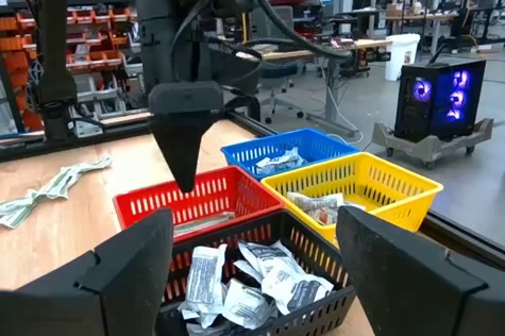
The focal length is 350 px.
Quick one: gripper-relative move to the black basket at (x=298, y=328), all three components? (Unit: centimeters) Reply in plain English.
Roughly 4.4 centimetres to the right, 13.7 centimetres down and 8.9 centimetres forward.

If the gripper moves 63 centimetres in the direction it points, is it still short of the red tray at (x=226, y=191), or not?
Nope.

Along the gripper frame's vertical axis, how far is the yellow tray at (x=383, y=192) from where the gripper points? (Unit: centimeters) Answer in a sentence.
The up/down offset of the yellow tray at (x=383, y=192) from the tool axis, in the gripper frame, is 11.9 centimetres down.

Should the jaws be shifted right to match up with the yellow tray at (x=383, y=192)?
Yep.

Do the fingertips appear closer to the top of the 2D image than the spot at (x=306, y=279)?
Yep.

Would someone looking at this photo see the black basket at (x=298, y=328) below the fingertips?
Yep.

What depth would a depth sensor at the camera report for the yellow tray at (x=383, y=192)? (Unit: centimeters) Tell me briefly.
40.2 centimetres from the camera.

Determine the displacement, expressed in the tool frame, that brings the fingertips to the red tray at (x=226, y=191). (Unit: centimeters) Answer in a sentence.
In the end effector's own frame, reaching the red tray at (x=226, y=191) takes a move of 0.3 centimetres to the left, 12.7 centimetres down and 29.0 centimetres forward.

